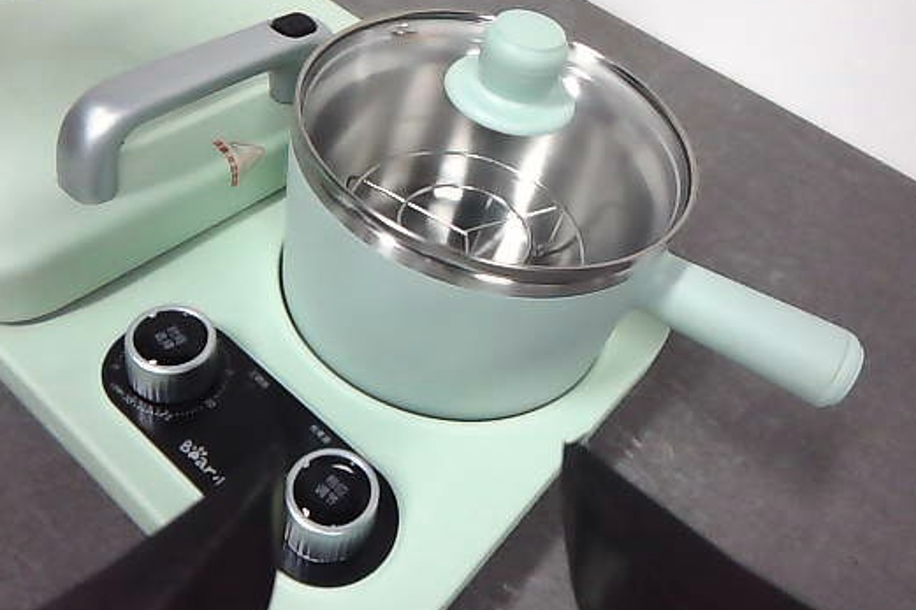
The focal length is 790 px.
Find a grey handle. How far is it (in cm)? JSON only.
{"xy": [139, 95], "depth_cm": 30.6}
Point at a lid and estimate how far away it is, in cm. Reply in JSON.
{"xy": [484, 148], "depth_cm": 37.1}
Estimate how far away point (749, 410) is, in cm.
42.5
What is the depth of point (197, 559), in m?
0.087
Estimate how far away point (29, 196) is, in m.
0.310
